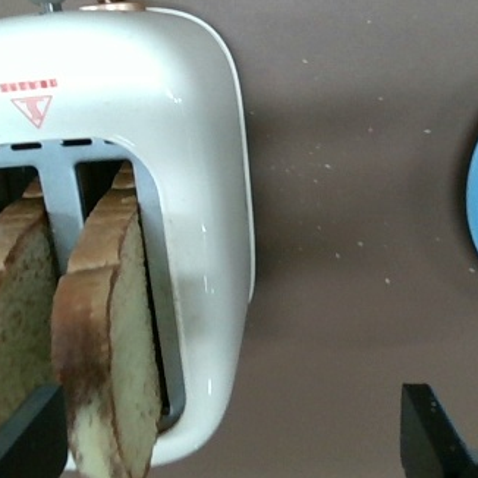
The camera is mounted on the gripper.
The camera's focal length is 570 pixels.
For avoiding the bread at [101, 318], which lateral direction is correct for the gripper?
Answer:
right
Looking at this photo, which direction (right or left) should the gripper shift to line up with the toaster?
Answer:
left
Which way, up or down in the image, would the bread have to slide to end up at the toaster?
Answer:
up
